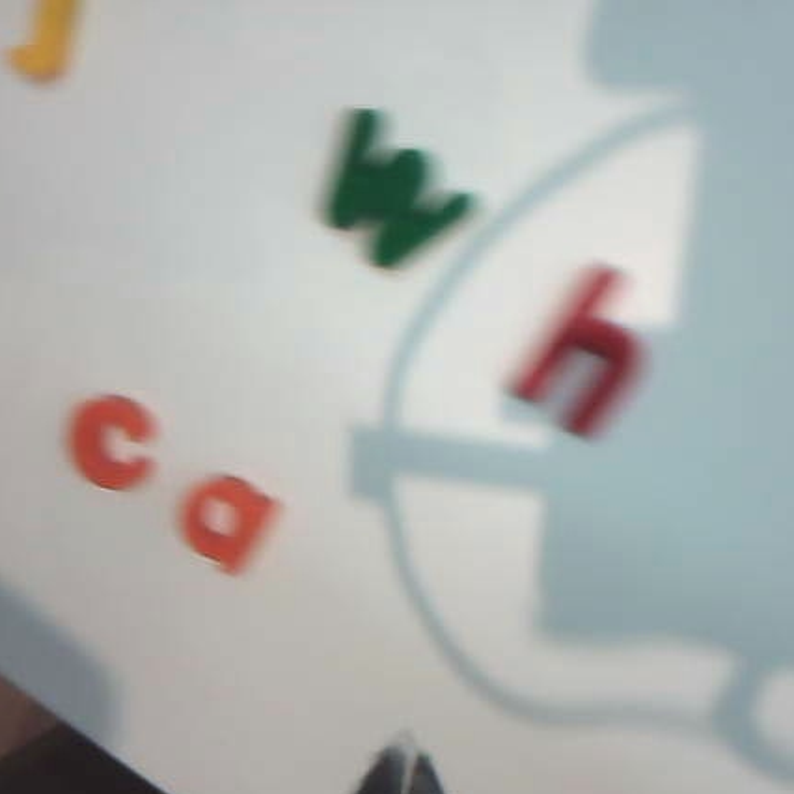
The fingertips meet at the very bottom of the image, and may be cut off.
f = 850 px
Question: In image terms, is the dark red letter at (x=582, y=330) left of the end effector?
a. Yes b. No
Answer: b

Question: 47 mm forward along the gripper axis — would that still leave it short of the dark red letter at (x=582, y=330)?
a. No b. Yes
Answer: b

